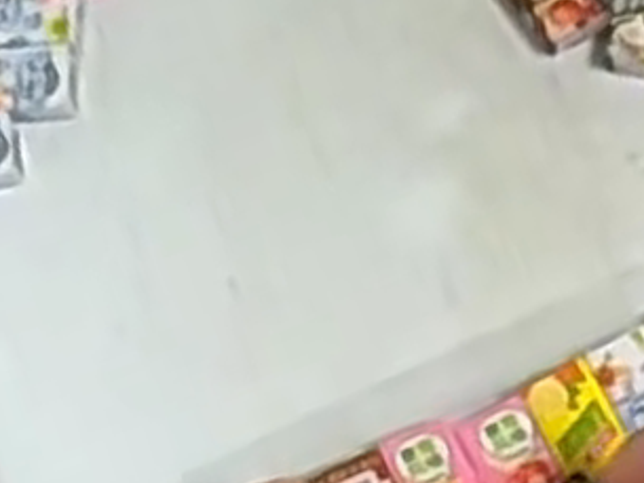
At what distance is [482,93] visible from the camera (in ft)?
1.236

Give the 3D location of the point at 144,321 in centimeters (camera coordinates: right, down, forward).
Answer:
(-4.0, 1.8, 35.9)

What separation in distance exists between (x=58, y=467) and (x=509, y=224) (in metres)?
0.116

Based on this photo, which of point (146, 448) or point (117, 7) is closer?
point (146, 448)

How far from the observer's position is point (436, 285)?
0.361m

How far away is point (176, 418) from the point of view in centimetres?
35.1

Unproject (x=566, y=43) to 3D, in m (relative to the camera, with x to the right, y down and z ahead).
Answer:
(0.059, -0.048, 0.373)

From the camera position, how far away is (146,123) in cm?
37.9

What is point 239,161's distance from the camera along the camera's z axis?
375 mm

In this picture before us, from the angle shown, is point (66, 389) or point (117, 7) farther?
point (117, 7)

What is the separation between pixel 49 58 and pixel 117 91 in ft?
0.059

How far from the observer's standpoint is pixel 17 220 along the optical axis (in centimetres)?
37.0

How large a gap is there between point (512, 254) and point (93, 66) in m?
0.112

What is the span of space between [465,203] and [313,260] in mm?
38

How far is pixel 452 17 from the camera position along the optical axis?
1.264 ft

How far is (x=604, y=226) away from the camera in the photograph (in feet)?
1.188

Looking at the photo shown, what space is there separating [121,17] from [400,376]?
4.50 inches

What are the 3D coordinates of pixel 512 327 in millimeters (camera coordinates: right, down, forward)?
(43, 20, 357)

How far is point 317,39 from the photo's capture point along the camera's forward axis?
1.267 feet

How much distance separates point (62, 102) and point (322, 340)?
8.6cm
